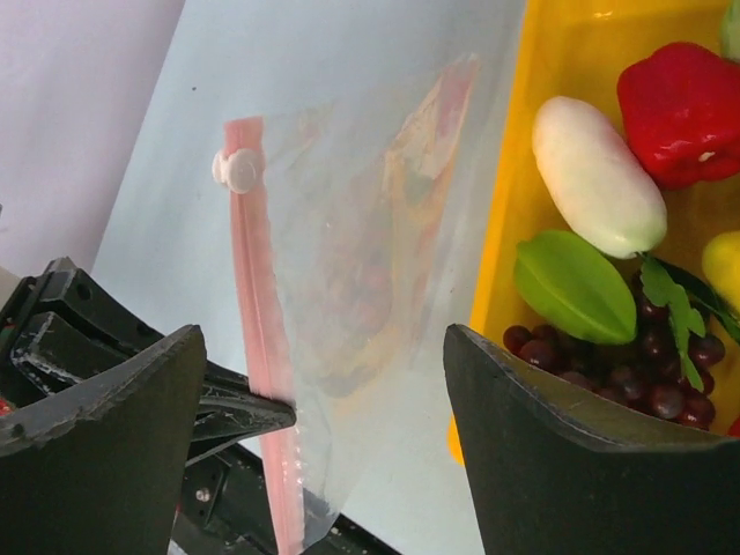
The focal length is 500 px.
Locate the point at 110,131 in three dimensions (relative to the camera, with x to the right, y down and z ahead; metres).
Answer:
(-0.383, -0.215, 0.698)

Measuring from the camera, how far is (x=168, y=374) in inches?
4.34

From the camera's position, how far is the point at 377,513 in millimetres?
427

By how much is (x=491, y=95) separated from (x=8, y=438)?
455 mm

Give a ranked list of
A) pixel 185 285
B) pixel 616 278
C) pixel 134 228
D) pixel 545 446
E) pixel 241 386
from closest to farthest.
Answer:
pixel 545 446, pixel 241 386, pixel 616 278, pixel 185 285, pixel 134 228

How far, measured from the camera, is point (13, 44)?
0.568 metres

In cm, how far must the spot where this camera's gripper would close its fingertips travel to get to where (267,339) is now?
7.7

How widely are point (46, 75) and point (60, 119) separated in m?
0.057

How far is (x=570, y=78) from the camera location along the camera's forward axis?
1.365 feet

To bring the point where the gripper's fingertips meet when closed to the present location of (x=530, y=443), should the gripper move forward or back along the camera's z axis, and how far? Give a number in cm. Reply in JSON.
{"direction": "back", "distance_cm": 5.8}

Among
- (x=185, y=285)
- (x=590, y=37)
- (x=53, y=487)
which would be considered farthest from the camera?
(x=185, y=285)

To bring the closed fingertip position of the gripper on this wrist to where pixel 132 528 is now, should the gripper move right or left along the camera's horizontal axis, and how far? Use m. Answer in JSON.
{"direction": "left", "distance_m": 0.031}

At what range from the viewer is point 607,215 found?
33.7cm

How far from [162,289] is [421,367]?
1.174ft

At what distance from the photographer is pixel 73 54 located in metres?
0.629

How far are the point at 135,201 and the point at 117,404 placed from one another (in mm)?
660

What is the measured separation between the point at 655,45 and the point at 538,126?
11.4 cm

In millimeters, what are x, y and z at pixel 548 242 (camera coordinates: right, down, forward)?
(124, -25, 360)

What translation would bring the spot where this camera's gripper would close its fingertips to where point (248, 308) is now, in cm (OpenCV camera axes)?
(-3.7, -0.5, 5.7)

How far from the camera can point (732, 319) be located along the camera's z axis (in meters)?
0.308

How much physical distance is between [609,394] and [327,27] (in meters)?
0.471

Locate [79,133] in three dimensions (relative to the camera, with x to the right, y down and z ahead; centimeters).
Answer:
(-40.9, -20.3, 66.2)

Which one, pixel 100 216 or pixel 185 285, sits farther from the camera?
pixel 100 216

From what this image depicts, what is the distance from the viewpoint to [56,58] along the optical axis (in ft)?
2.009

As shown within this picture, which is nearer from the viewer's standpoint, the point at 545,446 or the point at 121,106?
the point at 545,446

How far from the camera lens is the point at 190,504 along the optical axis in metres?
0.507
